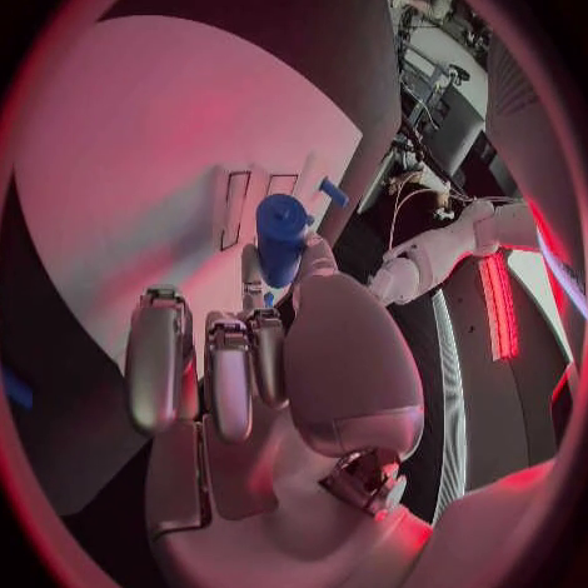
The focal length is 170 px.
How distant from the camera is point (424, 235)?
339mm

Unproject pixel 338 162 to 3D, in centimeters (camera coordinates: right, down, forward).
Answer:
(7.2, -16.9, 23.2)

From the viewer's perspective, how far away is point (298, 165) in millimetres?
162

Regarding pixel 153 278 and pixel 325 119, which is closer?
pixel 153 278

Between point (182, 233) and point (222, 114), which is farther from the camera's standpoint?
point (182, 233)

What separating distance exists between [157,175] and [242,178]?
2.18 inches

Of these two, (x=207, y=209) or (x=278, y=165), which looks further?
(x=278, y=165)

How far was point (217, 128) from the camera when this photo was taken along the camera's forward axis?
74 mm

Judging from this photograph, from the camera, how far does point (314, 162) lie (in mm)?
181

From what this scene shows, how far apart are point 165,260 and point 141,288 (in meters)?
0.025

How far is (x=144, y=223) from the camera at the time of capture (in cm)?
7.0

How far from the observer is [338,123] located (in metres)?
0.166

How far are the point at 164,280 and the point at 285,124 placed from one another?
14.1cm

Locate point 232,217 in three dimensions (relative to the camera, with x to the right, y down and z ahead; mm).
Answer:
(-47, -47, 118)

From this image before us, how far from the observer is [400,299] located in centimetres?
33.9

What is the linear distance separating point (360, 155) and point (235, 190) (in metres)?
0.340

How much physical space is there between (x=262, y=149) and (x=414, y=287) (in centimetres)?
37.6

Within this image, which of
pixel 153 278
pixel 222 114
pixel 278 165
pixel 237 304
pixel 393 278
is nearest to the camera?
pixel 222 114

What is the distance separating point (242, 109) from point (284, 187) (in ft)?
0.220

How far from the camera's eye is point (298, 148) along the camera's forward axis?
14.4cm

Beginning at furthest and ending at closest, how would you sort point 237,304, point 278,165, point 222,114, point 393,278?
point 393,278 > point 237,304 > point 278,165 > point 222,114

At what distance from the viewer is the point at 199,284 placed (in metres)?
0.149

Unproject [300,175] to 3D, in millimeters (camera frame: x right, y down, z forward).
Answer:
(9, -111, 177)
